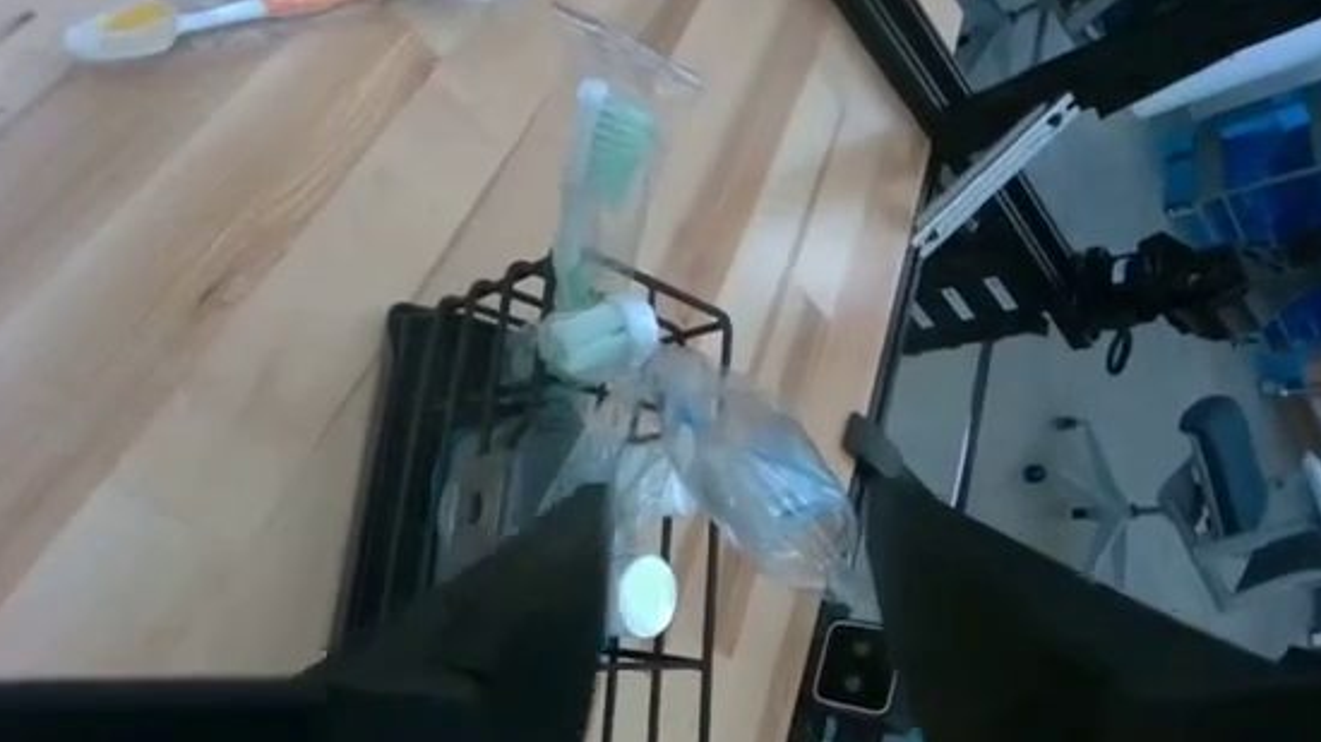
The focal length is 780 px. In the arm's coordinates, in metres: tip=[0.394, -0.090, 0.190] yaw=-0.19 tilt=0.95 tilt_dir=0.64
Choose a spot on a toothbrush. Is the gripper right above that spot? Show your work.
Toothbrush: at (130, 32)
Where the gripper would land: (281, 551)
Error right in the image ~ -0.070 m
Error up in the image ~ 0.147 m
Image right, in the arm's axes = (cos(yaw), sin(yaw)) = (cos(-0.19), sin(-0.19)) = (0.982, -0.189)
Image up, in the arm's axes = (-sin(yaw), cos(yaw)) = (0.189, 0.982)
Move = error right * image right + error up * image up = -0.070 * (0.982, -0.189) + 0.147 * (0.189, 0.982) = (-0.041, 0.158) m
Target = tip + move = (0.394, -0.090) + (-0.041, 0.158) = (0.353, 0.068) m
Distance to move = sqrt((-0.041)**2 + 0.158**2) = 0.163 m
Lined up (within 0.02 m)? 0.163 >= 0.02, so no
